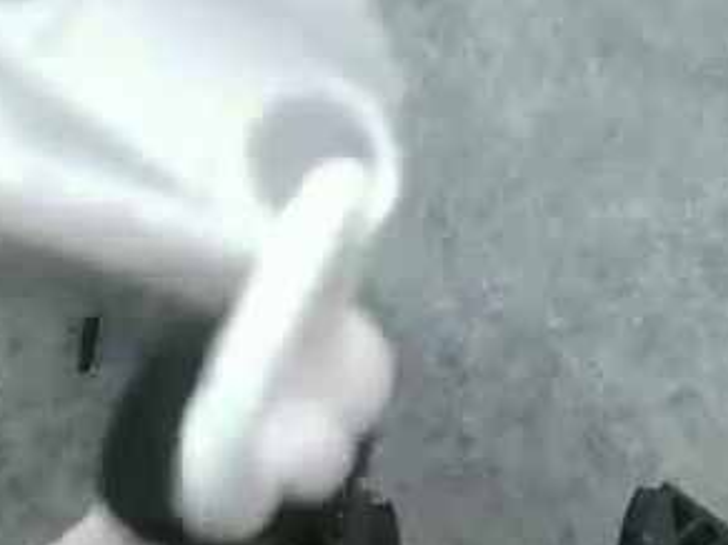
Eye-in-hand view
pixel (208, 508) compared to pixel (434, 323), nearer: Pixel (208, 508).
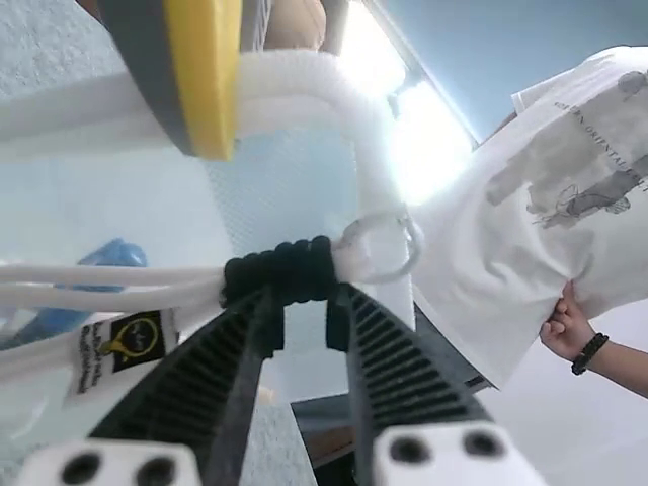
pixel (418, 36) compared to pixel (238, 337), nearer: Pixel (238, 337).
